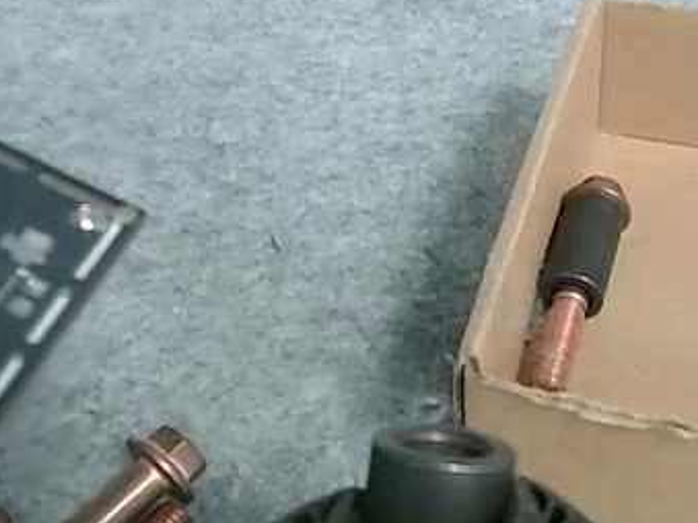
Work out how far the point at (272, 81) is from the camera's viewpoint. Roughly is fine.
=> 35 cm
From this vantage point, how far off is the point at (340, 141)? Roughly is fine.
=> 32 cm
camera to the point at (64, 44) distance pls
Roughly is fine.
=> 38 cm
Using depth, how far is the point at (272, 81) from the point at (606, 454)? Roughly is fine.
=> 21 cm
